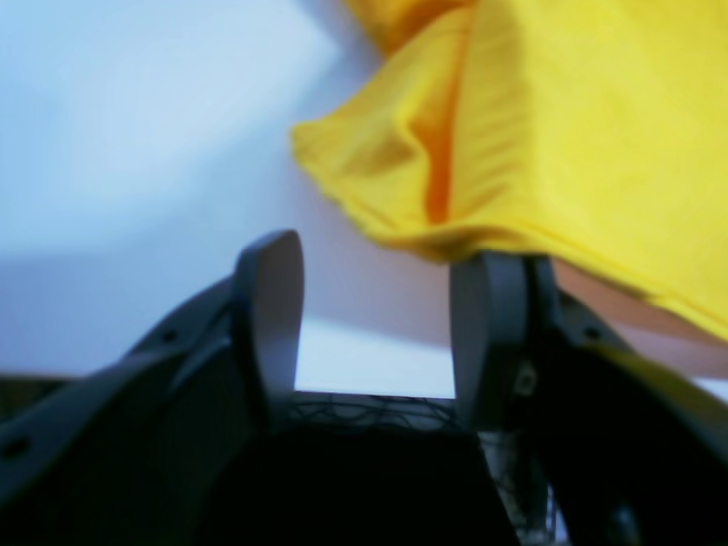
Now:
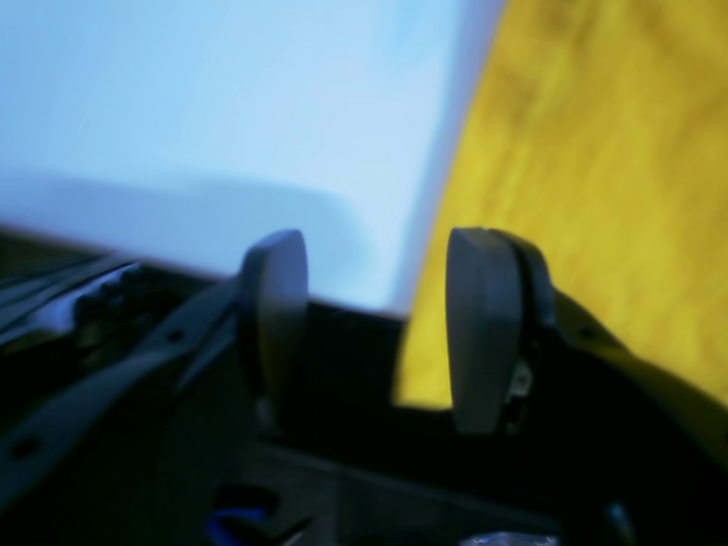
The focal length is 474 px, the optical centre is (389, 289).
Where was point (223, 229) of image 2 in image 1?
[93, 349]
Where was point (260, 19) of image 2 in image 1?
[108, 198]
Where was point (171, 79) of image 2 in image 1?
[47, 245]
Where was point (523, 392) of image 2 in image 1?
on the gripper
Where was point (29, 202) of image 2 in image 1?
out of view
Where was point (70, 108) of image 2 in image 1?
out of view
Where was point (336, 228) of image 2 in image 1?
hidden
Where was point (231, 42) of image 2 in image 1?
[89, 215]
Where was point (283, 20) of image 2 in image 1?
[123, 196]
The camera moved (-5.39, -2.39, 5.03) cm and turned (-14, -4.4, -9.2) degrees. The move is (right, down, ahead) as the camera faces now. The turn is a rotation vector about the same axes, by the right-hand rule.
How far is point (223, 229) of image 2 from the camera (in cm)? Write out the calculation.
Match in image 1: (93, 349)
Lens distortion: small
Without the rotation = (93, 349) rotated by (14, 4.4, 9.2) degrees = (142, 189)
Shift in x = 142 - 223 = -81 px
Pixels from centre = 142 - 389 = -247 px
Depth = (focal length * move right - pixels from centre * move ahead) / shift = (474 * (-5.39) - (-247) * 5.03) / (-81) = (-2554.86 - (-1242.41)) / (-81) = -1312.45 / (-81) = 16.2 cm
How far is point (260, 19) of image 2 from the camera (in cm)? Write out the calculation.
Match in image 1: (108, 198)
Lens distortion: small
Without the rotation = (108, 198) rotated by (14, 4.4, 9.2) degrees = (160, 32)
Shift in x = 160 - 260 = -100 px
Pixels from centre = 160 - 389 = -229 px
Depth = (focal length * move right - pixels from centre * move ahead) / shift = (474 * (-5.39) - (-229) * 5.03) / (-100) = (-2554.86 - (-1151.87)) / (-100) = -1402.99 / (-100) = 14.0 cm
